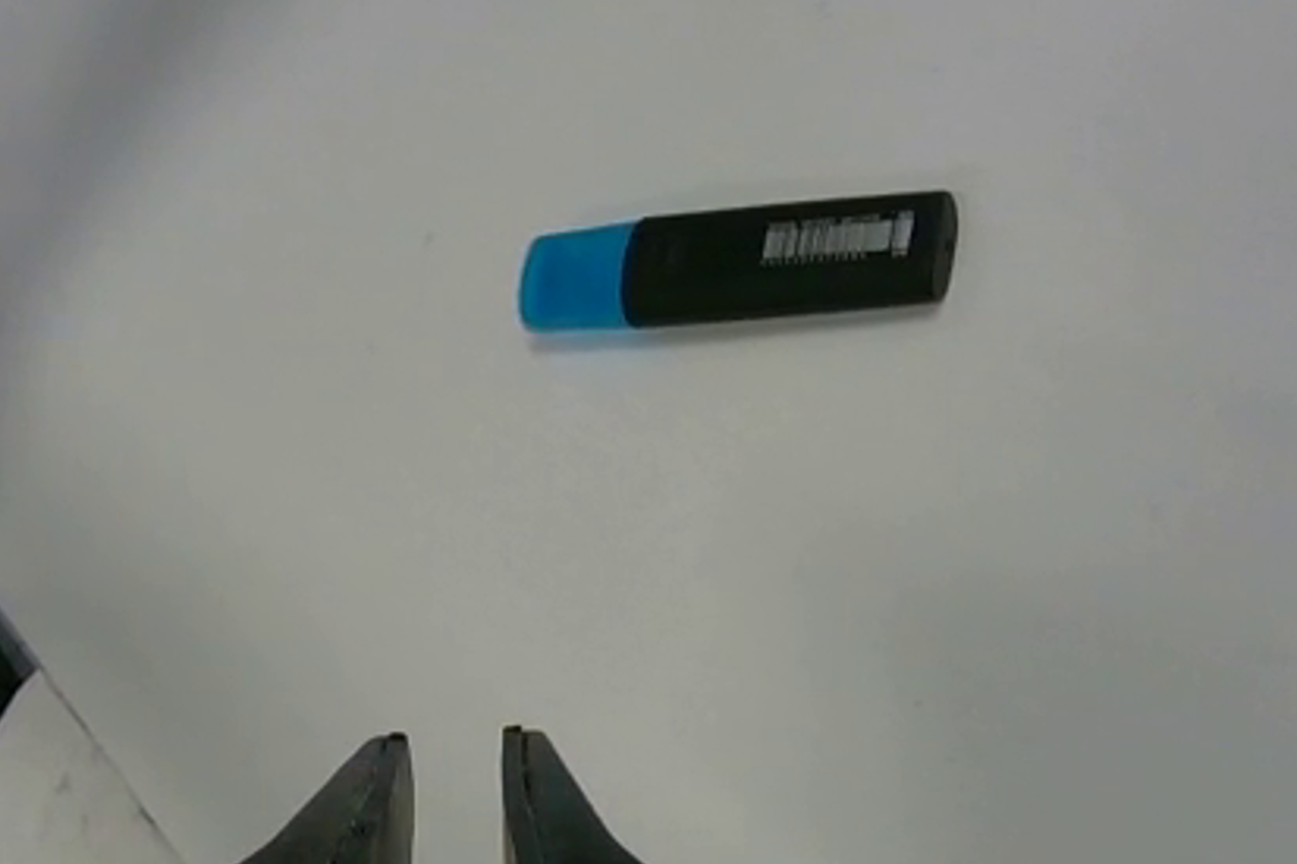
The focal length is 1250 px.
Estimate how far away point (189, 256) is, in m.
0.438
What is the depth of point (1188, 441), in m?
0.218
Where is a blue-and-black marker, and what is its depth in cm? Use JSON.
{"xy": [852, 252], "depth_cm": 26.0}
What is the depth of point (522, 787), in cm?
12.2
